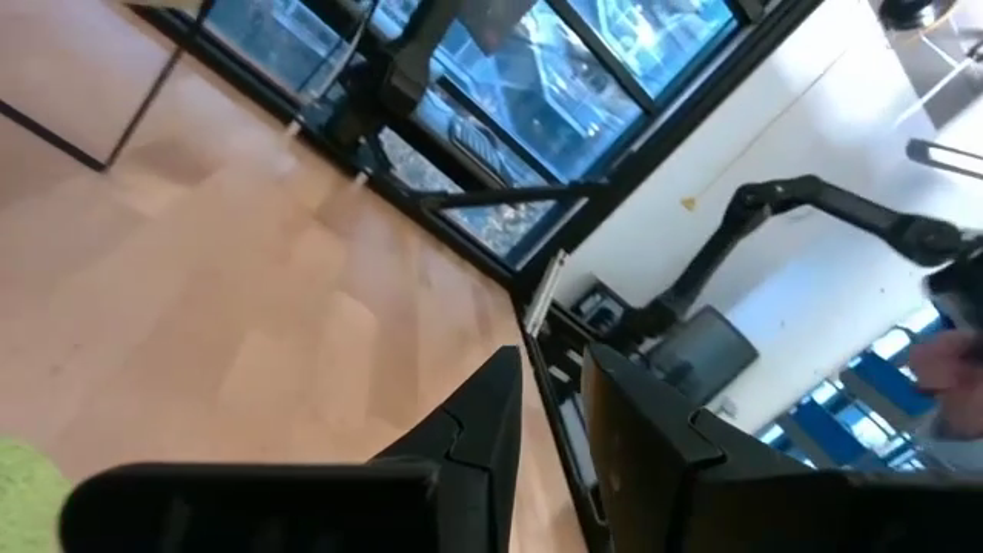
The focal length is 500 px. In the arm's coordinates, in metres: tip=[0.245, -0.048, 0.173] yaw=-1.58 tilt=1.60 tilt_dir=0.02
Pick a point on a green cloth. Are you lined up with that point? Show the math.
Green cloth: pixel (36, 489)
Spot straight below the gripper: below the picture
Error right in the picture ≈ -0.075 m
Error up in the picture ≈ 0.037 m
Picture right, in the arm's axes = (cos(yaw), sin(yaw)) = (cos(-1.58), sin(-1.58)) = (-0.009, -1.000)
Picture up, in the arm's axes = (-sin(yaw), cos(yaw)) = (1.000, -0.009)
Move = error right * picture right + error up * picture up = -0.075 * (-0.009, -1.000) + 0.037 * (1.000, -0.009) = (0.038, 0.075) m
Target = tip + move = (0.245, -0.048) + (0.038, 0.075) = (0.283, 0.027) m
Distance to move = sqrt(0.038^2 + 0.075^2) = 0.084 m
Lined up (within 0.02 m)? 0.084 >= 0.02, so no
